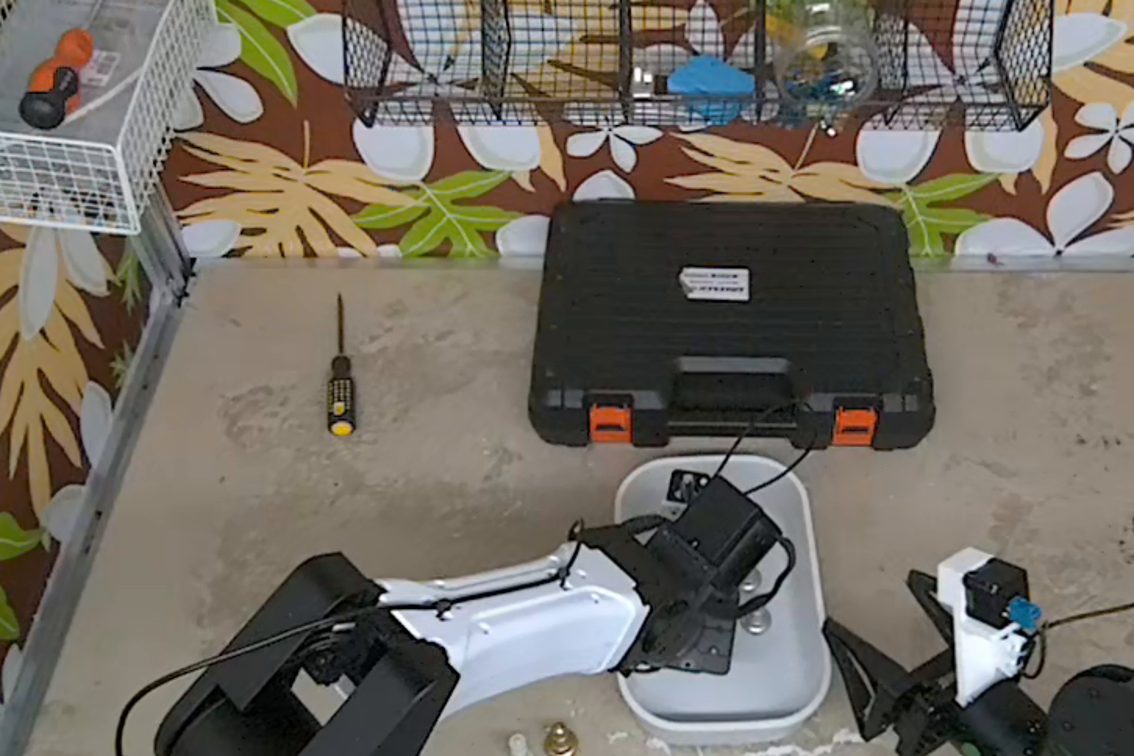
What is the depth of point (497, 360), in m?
1.154
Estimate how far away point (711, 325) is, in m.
1.103
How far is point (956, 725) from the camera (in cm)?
71.9
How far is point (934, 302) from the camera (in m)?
1.204
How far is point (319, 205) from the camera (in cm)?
121.8
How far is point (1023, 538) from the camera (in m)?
1.024
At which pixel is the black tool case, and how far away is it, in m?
(686, 320), 1.104 m
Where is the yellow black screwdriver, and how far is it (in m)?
(341, 378), 1.112 m
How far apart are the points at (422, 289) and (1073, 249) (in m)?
0.710
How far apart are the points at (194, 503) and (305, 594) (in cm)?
60.0
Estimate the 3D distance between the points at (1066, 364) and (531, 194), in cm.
57.4
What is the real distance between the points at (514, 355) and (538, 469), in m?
0.146
